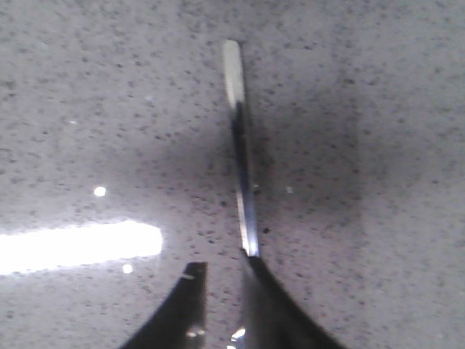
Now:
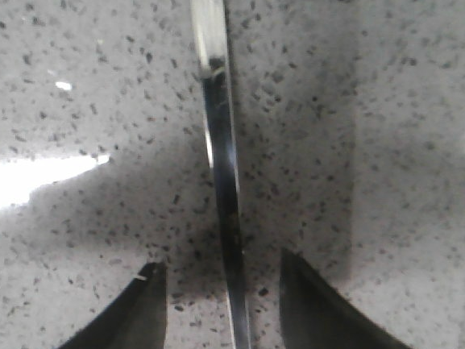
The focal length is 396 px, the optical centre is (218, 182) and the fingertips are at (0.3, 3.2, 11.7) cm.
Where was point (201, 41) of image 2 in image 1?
[231, 89]
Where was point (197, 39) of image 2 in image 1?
[228, 90]
